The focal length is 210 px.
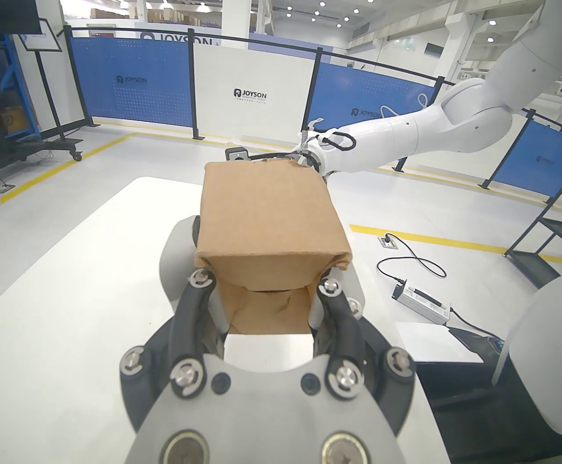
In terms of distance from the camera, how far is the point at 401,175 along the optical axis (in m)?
2.840

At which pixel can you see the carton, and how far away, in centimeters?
(268, 212), 10.9 centimeters

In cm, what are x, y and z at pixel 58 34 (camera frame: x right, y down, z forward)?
(-235.6, -226.0, 197.8)

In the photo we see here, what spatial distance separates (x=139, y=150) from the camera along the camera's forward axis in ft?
7.623

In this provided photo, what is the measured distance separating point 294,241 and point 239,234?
0.026m

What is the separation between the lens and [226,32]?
350.0cm

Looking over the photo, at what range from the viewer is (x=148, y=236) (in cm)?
40.6

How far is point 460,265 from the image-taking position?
1.489m

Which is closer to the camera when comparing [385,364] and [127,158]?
[385,364]

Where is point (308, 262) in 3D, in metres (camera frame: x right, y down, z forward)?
(0.019, 0.013, 0.099)

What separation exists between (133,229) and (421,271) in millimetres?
1662

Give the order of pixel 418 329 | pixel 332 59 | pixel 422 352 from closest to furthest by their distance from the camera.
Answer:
pixel 422 352 < pixel 418 329 < pixel 332 59

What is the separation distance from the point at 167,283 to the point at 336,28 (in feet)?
25.478

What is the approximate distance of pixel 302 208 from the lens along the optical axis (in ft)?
0.363

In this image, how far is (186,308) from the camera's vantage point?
0.262 feet

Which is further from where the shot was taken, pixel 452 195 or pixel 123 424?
pixel 452 195

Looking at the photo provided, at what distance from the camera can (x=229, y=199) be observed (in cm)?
11.4

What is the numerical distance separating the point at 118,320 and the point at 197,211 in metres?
0.285
